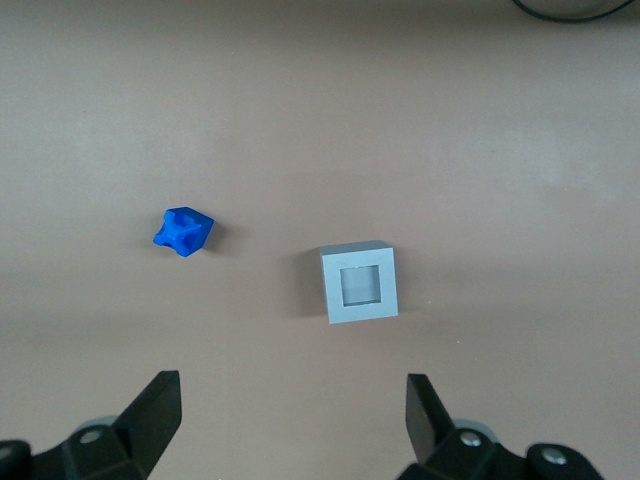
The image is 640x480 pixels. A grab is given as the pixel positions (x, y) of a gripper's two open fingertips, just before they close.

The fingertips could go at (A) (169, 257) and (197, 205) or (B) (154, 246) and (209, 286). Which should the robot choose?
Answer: A

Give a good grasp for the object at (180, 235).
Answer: [[156, 219], [206, 243]]

